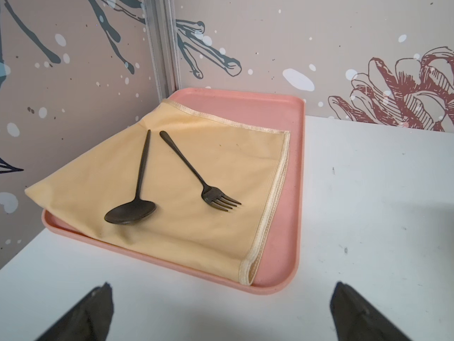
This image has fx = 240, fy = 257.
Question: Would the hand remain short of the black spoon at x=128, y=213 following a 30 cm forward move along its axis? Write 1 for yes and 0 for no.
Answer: 0

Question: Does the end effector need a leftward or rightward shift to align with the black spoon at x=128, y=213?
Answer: left

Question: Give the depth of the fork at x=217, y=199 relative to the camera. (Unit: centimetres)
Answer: 26.5

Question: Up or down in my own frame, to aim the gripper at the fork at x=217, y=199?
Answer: down

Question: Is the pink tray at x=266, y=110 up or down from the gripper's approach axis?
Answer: down

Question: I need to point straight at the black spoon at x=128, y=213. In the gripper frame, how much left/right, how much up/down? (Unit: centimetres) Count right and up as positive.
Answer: -9.5, -6.5

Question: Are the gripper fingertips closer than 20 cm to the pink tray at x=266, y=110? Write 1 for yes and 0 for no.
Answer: 0

